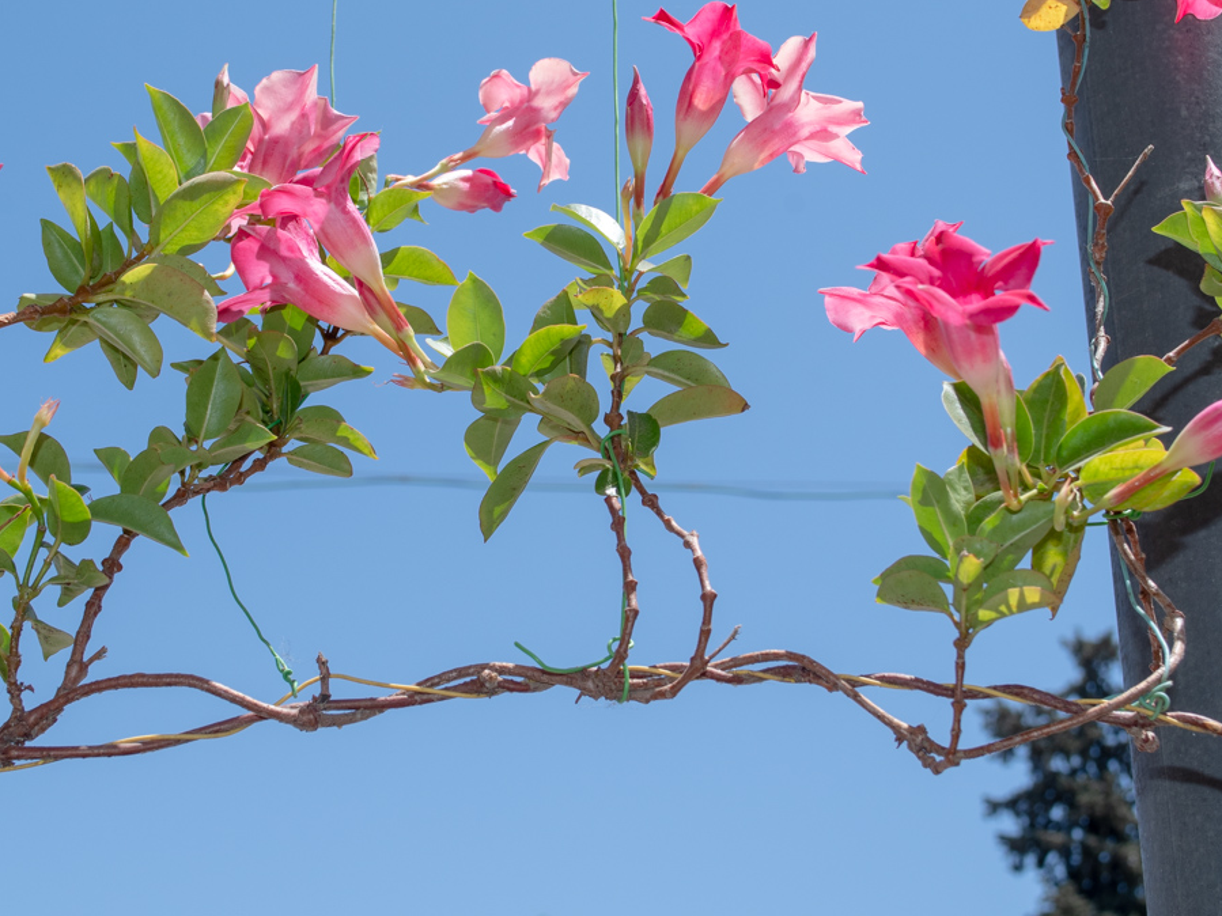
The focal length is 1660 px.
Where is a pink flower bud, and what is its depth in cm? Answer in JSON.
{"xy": [1207, 435], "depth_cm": 45.6}
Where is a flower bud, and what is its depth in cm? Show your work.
Position in the image: (638, 131)
Edges: (636, 67), (638, 201)
Size in pixels = √((638 - 636)² + (201 - 67)²) = 134 px
True size ≈ 4.2 cm
Depth = focal length · true size / size in pixels = 1660 · 4.2 / 134 = 52.0 cm
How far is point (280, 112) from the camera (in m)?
0.524
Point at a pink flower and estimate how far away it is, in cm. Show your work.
Position in the image: (952, 320)
Edges: (903, 245), (1013, 499)
Size in pixels = √((1013 - 903)² + (499 - 245)²) = 277 px
True size ≈ 7.8 cm
Depth = focal length · true size / size in pixels = 1660 · 7.8 / 277 = 46.7 cm
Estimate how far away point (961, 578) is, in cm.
45.8
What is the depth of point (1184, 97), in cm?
58.2
